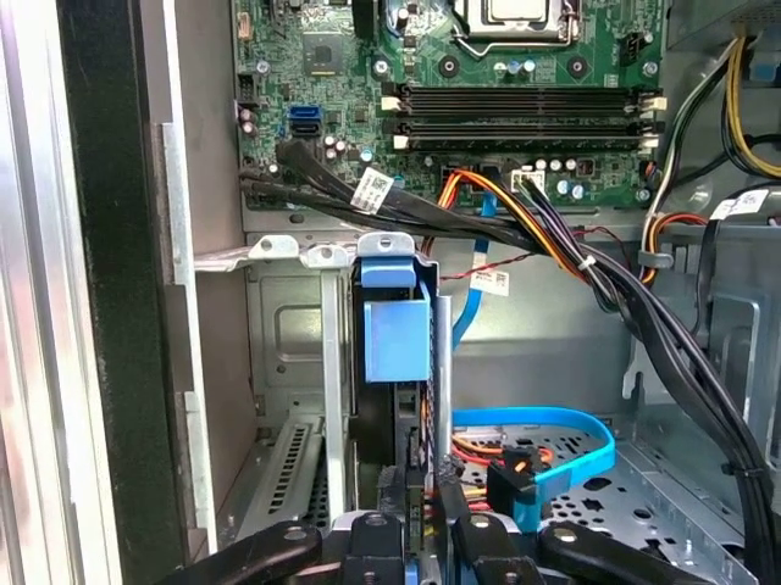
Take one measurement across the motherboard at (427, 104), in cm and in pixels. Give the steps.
Actual size: about 23.6 cm
Endpoints: (237, 104), (665, 104)
Apparent size = 665 - 237 = 428 px
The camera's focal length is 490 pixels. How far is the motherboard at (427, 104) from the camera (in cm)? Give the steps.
Depth = focal length * actual size / apparent size = 490 * 23.6 / 428 = 27.0 cm
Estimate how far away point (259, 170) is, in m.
0.264
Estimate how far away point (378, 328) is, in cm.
15.3
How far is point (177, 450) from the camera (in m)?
0.141
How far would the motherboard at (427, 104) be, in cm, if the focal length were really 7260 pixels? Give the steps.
Depth = focal length * actual size / apparent size = 7260 * 23.6 / 428 = 400.3 cm
